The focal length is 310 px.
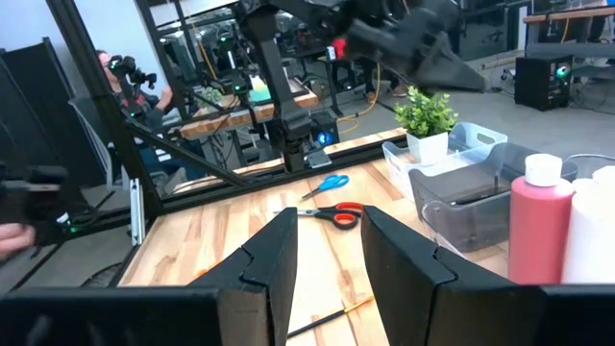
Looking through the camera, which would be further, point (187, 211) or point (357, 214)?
point (187, 211)

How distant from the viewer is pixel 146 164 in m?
0.754

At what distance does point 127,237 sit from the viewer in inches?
28.47

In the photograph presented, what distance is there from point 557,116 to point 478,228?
323.4 cm

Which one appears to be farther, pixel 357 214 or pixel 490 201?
pixel 357 214

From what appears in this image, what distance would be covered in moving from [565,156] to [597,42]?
1517 millimetres

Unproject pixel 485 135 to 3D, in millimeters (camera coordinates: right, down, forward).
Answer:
(345, -71, 598)

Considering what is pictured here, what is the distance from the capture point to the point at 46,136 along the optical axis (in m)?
3.267

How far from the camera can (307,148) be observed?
2.740 feet

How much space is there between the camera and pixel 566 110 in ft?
9.600

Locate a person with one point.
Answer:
(115, 80)

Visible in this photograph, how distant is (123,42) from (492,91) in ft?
14.349

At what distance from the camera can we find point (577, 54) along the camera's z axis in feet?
9.317

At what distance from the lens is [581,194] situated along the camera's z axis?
0.889ft

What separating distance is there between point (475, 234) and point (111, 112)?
0.734m

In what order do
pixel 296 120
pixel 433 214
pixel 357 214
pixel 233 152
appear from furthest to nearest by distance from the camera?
pixel 233 152
pixel 296 120
pixel 357 214
pixel 433 214

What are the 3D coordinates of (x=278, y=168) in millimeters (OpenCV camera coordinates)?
(-75, -11, 836)

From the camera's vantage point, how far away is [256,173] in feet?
2.789
